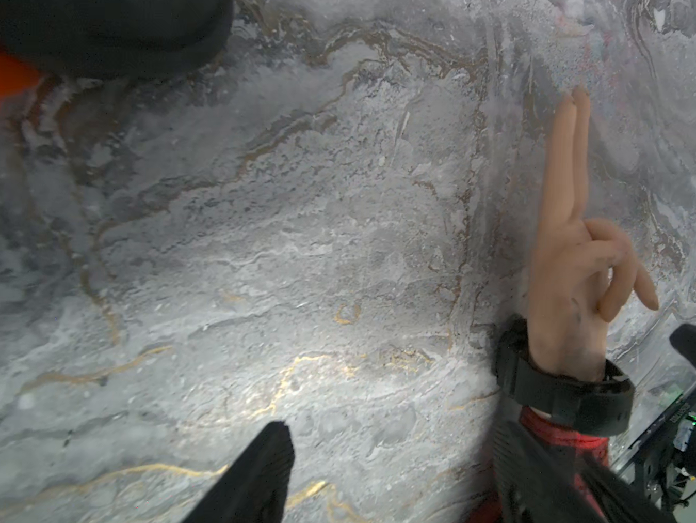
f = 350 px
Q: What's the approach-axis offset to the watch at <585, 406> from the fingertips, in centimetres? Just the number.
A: 8.6
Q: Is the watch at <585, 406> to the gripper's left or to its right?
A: right
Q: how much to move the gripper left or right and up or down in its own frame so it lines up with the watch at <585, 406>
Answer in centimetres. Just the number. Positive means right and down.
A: (11.8, 9.0)
